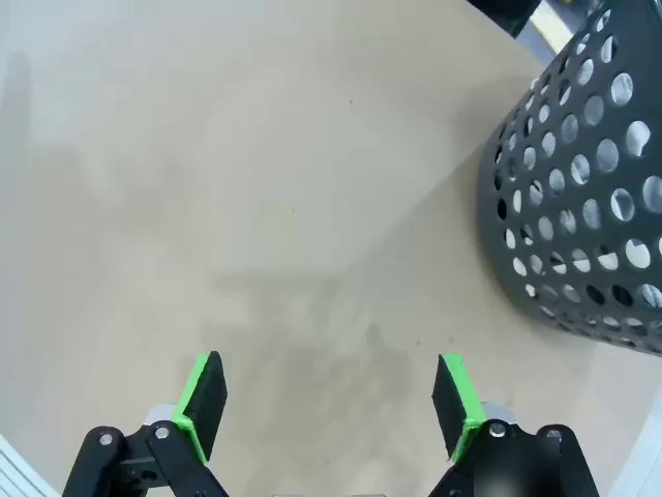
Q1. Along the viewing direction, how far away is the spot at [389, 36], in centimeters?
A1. Around 28.4 centimeters.

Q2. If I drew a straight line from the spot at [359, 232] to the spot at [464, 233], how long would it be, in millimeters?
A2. Around 84 millimeters.

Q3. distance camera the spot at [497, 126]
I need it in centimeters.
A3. Around 29.3 centimeters.

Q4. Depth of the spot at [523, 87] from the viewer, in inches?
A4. Around 12.0 inches.

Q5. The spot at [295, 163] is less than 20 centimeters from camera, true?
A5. No.

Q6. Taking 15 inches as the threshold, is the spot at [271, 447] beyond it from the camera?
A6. No.

